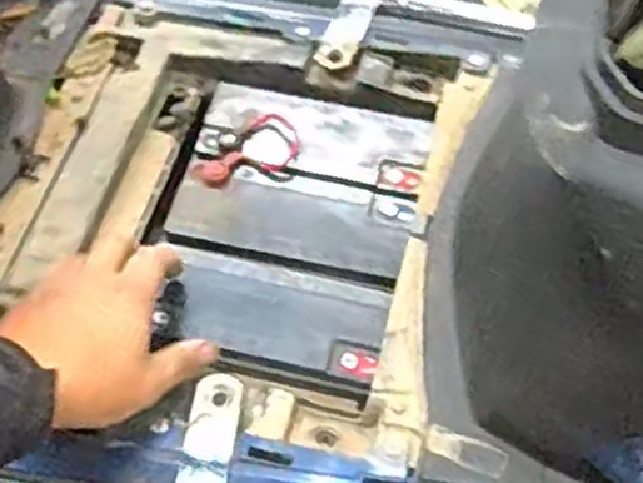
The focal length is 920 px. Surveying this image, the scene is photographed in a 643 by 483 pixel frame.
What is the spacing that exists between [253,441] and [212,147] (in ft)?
0.769

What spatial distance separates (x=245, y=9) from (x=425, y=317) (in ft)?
1.051

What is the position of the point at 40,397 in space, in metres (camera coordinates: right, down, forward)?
(-0.137, 0.076, 0.447)

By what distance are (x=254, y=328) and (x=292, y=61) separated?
0.780ft

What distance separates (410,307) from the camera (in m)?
0.588

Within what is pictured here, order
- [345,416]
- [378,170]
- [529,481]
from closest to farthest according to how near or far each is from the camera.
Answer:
[529,481], [345,416], [378,170]

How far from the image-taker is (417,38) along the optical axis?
72.9 cm

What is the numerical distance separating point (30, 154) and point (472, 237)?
33.1 cm

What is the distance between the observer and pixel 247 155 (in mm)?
678

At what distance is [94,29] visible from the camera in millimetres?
757

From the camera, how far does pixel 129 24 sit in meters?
0.767

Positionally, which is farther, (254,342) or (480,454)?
(254,342)

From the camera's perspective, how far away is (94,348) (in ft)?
1.642

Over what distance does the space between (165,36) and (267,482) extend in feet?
1.280

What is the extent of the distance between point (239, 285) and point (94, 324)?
0.435 ft

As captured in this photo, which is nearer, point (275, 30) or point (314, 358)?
point (314, 358)

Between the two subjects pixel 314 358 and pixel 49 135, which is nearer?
pixel 314 358

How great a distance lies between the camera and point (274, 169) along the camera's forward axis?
67.4cm

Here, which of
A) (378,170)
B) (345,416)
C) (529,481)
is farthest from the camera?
(378,170)

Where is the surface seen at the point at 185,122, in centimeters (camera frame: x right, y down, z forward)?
(-10.6, -9.3, 72.4)

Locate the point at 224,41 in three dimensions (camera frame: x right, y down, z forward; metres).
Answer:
(-0.077, -0.160, 0.744)

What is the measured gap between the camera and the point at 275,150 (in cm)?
68.3

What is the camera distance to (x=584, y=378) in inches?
19.01
